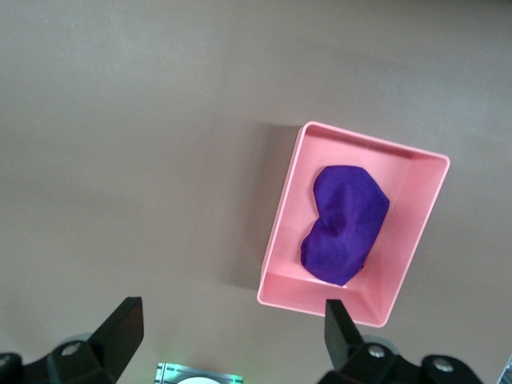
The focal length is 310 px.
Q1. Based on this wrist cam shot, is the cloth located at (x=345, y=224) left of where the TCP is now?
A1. Nope.

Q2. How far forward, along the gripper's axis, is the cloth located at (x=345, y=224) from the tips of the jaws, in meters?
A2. 0.403

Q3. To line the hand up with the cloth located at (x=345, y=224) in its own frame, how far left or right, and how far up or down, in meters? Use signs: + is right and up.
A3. 0.175, -0.045

